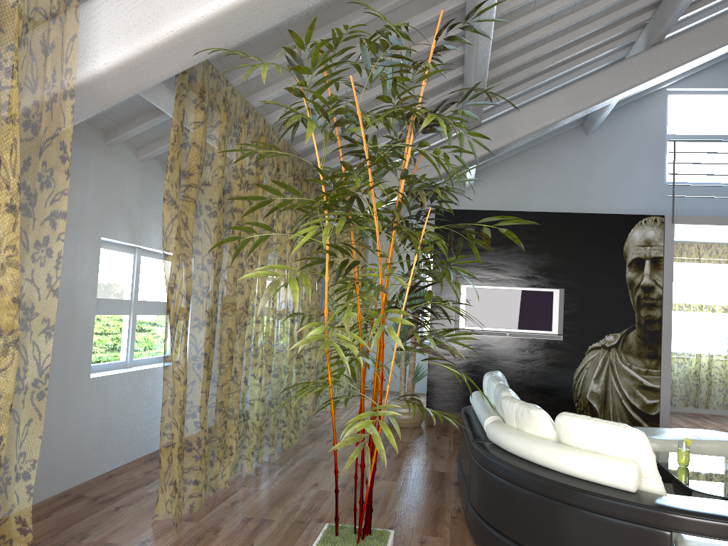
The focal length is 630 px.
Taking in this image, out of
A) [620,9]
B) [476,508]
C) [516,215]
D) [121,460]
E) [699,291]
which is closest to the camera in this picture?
[476,508]

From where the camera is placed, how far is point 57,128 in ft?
22.3

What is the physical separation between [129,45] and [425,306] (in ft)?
5.10

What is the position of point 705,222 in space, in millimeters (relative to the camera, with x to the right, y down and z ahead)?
(4191, -624, 7735)

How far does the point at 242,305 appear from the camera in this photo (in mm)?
11263

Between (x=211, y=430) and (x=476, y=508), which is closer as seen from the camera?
(x=476, y=508)

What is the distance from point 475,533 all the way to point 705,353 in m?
12.4

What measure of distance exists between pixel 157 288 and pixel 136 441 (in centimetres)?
127

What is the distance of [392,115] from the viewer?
8.10 ft

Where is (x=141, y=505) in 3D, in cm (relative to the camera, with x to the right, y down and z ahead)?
(-131, 136, 369)

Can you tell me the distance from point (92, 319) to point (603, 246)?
612cm

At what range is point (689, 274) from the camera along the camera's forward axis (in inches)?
552

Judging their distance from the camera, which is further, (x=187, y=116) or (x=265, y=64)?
(x=187, y=116)

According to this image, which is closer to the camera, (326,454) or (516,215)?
(326,454)

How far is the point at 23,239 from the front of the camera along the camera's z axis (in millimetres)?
6896

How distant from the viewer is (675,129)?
960 centimetres

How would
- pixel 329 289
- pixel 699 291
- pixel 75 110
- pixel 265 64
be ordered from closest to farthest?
pixel 265 64, pixel 75 110, pixel 699 291, pixel 329 289

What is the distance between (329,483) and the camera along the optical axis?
4384 millimetres

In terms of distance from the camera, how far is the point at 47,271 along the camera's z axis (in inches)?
267

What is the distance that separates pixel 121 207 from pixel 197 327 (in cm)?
285

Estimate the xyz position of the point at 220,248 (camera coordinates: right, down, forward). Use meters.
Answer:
(-2.47, -0.42, 10.87)

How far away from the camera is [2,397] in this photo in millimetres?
11397

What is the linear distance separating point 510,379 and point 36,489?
5714 millimetres
